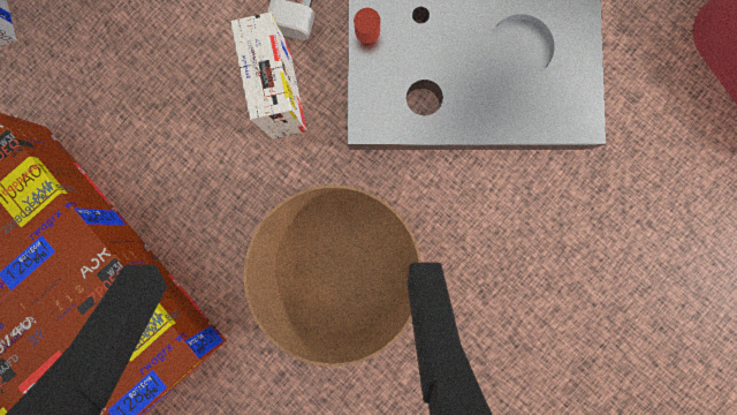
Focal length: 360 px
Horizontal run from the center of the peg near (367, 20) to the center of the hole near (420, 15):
4.7 centimeters
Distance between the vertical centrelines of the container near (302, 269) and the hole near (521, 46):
23.9 centimeters
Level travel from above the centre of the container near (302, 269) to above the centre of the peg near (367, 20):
20.1 centimeters
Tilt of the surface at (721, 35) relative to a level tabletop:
90°
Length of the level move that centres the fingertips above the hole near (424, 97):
14.1 centimeters
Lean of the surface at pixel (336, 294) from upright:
90°
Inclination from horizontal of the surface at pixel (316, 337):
78°
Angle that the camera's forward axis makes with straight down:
4°
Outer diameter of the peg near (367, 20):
2.2 centimeters
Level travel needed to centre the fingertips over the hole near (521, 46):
22.3 centimeters
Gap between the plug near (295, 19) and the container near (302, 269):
14.1 centimeters
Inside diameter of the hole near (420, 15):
1.5 centimeters
